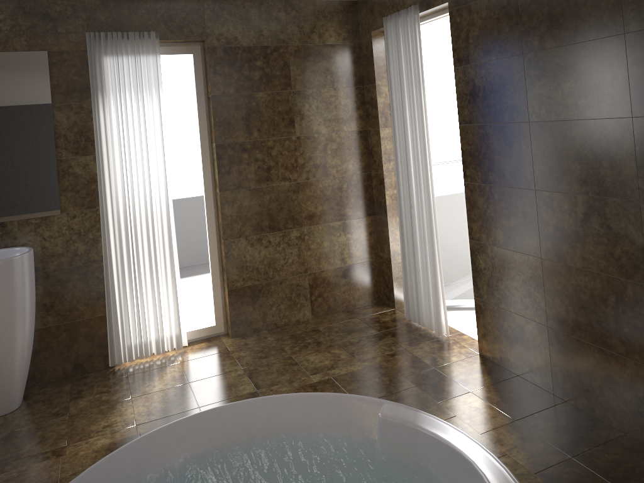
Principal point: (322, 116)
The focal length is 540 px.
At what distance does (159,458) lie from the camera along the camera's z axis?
2373 mm

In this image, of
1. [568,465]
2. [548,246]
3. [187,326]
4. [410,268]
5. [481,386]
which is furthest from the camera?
[187,326]

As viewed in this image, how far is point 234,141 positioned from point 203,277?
2436 mm

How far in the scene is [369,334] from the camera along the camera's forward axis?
3822 mm

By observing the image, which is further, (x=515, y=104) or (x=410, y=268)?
(x=410, y=268)

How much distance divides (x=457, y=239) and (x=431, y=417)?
2.04 meters

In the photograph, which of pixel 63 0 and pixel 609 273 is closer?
pixel 609 273

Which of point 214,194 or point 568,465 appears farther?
point 214,194

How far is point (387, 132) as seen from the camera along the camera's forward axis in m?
4.33

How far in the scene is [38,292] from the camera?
3.49 m

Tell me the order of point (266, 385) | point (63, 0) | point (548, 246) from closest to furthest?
point (548, 246) → point (266, 385) → point (63, 0)

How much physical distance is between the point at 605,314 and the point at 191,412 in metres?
2.19

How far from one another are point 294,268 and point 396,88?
1.59 meters

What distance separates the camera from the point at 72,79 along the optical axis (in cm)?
363

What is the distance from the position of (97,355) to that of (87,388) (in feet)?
0.91

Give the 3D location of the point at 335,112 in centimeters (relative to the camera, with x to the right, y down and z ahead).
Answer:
(11, -3, 438)

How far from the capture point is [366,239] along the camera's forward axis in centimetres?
444

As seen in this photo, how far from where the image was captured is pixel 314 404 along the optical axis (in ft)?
8.57

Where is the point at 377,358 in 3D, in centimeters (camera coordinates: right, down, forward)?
(35, 153, 344)

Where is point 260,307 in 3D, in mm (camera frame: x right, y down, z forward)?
(-459, 1432, 4067)

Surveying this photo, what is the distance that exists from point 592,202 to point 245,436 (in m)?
1.95

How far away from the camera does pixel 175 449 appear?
95.4 inches

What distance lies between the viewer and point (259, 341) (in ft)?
12.7
